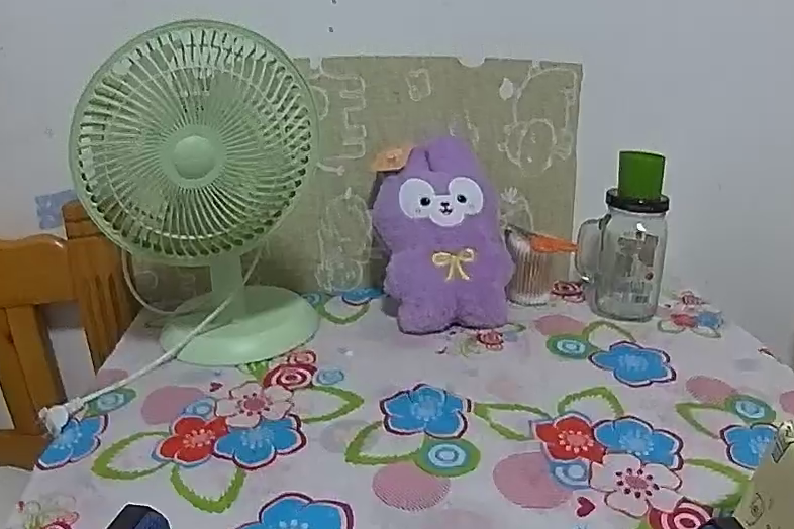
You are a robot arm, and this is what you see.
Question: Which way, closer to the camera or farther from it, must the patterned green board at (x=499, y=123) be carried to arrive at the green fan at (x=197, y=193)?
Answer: Closer.

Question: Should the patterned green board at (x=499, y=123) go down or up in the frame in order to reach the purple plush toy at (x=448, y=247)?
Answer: Down.

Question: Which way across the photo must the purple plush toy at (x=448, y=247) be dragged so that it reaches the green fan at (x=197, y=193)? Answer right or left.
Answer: Left.

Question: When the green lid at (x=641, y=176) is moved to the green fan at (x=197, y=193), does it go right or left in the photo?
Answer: Left.

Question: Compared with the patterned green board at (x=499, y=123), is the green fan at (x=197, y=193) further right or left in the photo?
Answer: Left.

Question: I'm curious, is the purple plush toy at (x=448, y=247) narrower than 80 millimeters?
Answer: Nope.

